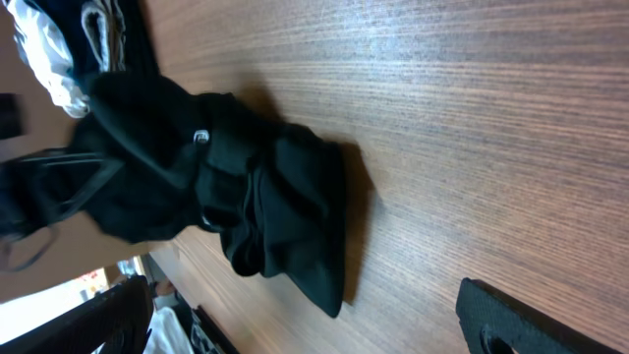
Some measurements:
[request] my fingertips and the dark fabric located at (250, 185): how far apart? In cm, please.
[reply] 17.4 centimetres
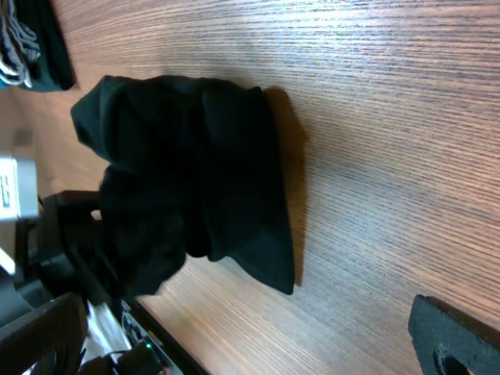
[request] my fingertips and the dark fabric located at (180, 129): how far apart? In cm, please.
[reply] 16.0 centimetres
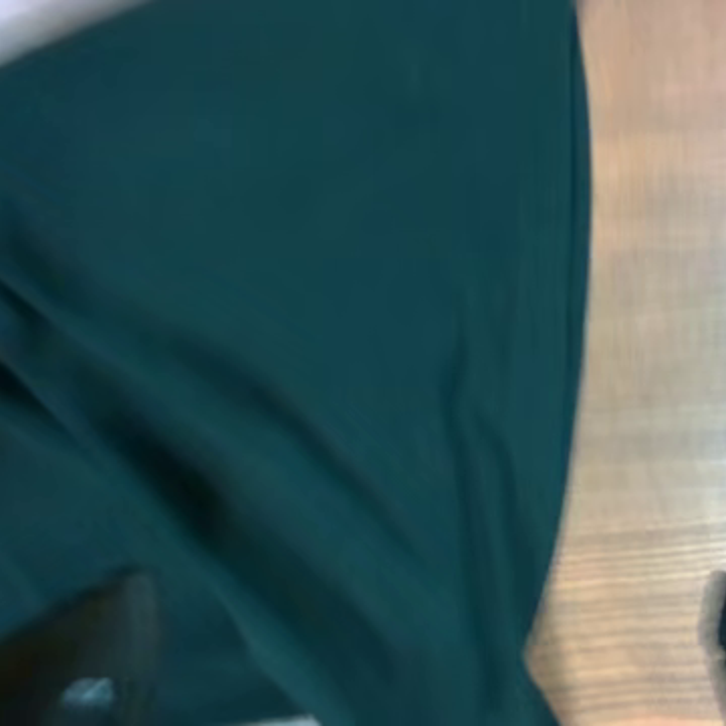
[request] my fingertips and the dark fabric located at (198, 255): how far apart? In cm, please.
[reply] 23.3 centimetres
